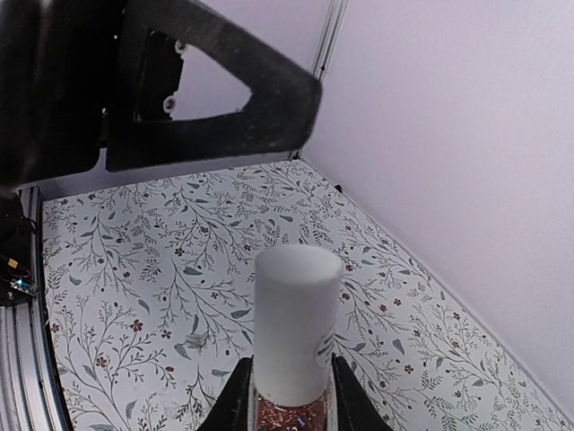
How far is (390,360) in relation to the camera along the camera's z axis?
436 mm

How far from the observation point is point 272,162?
933 millimetres

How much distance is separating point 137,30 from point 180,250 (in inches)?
18.97

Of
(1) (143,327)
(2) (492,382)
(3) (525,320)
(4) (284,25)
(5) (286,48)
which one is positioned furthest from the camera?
(5) (286,48)

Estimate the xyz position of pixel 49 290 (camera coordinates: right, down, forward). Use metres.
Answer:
(-0.374, 0.121, 0.369)

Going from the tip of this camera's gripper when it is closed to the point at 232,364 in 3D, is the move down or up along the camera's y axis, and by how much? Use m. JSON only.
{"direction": "down", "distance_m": 0.154}

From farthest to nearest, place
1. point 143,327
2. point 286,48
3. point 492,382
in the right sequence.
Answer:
point 286,48, point 492,382, point 143,327

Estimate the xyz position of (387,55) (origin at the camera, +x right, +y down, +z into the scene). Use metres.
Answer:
(0.234, -0.373, 0.630)

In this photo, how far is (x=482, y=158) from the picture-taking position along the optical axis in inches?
20.21

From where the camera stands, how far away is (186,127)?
7.1cm

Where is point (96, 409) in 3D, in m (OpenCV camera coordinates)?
(-0.235, 0.241, 0.270)

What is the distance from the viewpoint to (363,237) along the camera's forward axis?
67.8 cm

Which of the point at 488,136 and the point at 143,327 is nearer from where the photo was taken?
the point at 143,327

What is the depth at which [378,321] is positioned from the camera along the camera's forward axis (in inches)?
19.61

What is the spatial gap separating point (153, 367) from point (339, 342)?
279mm

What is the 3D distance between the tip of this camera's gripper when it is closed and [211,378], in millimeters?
326

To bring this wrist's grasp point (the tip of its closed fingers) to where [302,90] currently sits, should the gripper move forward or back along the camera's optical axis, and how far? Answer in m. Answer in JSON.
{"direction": "back", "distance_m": 0.039}

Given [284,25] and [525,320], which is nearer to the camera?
[525,320]

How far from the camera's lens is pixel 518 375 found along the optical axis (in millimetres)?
436

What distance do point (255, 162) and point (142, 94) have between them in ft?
2.67

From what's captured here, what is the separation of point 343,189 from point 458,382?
0.57 metres

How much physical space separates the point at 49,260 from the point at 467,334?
0.79 meters

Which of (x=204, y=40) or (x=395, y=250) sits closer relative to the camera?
(x=204, y=40)

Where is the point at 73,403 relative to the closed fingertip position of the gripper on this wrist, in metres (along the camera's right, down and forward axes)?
(-0.267, 0.184, 0.170)

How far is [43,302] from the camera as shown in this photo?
352mm

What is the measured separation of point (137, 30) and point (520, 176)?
0.62m

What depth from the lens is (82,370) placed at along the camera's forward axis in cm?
30.1
